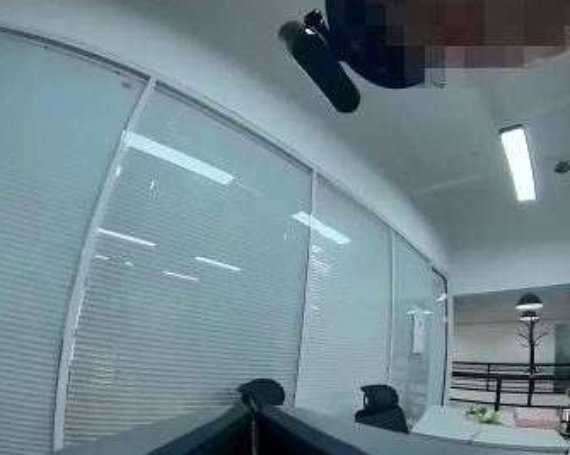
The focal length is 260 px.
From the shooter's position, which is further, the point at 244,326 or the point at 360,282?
the point at 360,282

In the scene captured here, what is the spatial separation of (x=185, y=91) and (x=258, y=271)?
3.241ft

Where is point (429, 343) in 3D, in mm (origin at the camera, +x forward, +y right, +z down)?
(2599, 1699, 1259)

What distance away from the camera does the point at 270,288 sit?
1266 millimetres

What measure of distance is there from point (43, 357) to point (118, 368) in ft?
0.89

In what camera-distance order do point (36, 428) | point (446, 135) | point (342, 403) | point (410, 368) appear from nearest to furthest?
point (36, 428) → point (342, 403) → point (410, 368) → point (446, 135)

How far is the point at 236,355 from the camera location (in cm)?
104.1

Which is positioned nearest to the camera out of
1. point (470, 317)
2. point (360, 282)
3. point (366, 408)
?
point (366, 408)

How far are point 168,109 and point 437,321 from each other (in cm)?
350.2

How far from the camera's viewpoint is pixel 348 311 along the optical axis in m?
1.67

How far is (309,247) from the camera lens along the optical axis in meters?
1.54

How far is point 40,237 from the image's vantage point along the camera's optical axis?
2.207 ft

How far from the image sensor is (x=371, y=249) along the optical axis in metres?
2.05

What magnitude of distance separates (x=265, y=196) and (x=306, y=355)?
2.972 ft

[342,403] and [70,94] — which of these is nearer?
[70,94]

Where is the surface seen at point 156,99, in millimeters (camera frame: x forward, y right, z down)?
(1123, -591, -636)

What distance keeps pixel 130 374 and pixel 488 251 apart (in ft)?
14.80

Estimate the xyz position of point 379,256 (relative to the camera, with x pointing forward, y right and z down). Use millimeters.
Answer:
(2126, 799, 226)

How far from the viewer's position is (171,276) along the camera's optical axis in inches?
37.63

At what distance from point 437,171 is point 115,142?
3364mm

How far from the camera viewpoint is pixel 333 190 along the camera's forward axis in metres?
1.88

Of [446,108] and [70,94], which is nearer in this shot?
[70,94]

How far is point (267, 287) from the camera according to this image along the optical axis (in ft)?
4.12
